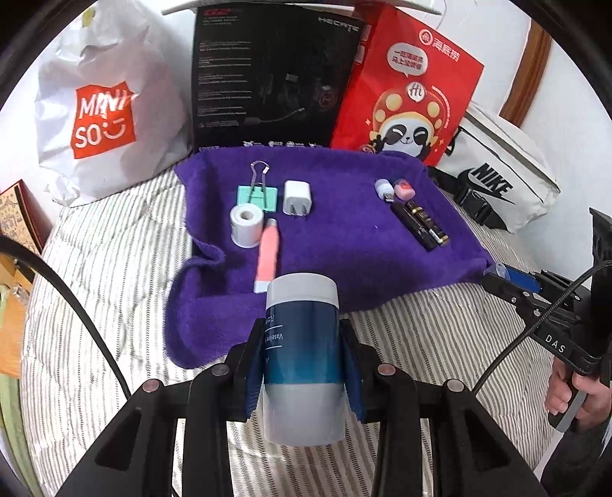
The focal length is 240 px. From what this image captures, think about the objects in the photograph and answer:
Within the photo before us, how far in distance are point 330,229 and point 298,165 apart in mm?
108

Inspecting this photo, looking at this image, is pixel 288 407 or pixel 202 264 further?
pixel 202 264

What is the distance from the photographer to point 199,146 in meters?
0.280

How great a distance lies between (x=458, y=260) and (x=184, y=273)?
31.0 centimetres

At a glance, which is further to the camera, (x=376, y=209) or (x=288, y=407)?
(x=376, y=209)

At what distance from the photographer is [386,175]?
32.8 cm

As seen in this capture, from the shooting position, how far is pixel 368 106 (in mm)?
269

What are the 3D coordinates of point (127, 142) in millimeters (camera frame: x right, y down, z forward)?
(-191, -135, 176)

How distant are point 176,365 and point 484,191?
55.4 centimetres

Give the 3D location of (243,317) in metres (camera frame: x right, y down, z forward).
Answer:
(-0.040, 0.035, 0.153)

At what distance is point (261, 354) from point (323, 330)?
0.097ft

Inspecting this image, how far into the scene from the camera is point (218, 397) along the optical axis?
65 millimetres

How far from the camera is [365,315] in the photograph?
0.202 m

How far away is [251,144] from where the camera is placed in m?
0.301

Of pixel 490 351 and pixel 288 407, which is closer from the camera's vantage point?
pixel 288 407

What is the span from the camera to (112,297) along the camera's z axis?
0.163m

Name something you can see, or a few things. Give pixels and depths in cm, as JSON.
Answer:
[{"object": "tape roll", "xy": [246, 224], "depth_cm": 19.3}, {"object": "Vaseline jar", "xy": [301, 343], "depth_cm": 9.1}, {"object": "binder clip", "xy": [256, 192], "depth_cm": 23.7}, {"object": "pink pen", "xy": [268, 260], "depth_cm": 19.7}, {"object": "charger", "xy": [297, 197], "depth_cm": 23.3}, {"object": "purple towel", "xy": [344, 244], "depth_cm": 24.0}]

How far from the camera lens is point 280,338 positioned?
9.5cm
